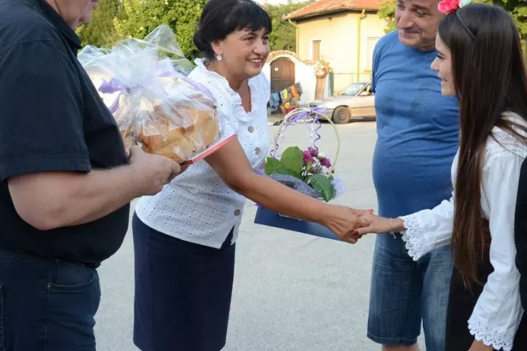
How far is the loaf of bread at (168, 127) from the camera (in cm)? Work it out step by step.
Opposite edges: (119, 129), (219, 124)
Real size ≈ 35.4 cm
Size in pixels = √((219 - 119)² + (129 - 124)²) = 100 px
Focal length ≈ 560 px
Depth = focal length × real size / size in pixels = 560 × 35.4 / 100 = 198.2 cm
